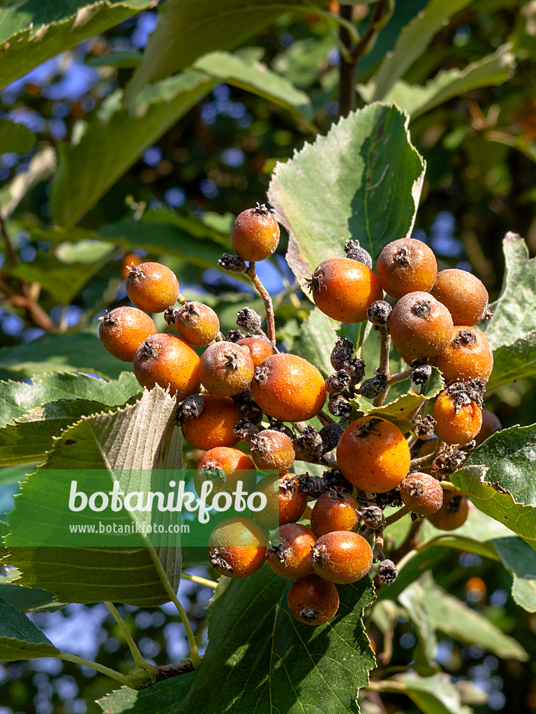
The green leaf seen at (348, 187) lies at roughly twenty-four centimetres from the camera.
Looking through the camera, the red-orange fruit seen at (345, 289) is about nineteen centimetres away.
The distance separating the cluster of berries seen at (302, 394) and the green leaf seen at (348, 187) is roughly eight centimetres.
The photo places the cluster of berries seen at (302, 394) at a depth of eighteen centimetres.
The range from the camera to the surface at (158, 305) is nineteen centimetres.
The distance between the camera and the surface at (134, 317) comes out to nineteen centimetres.
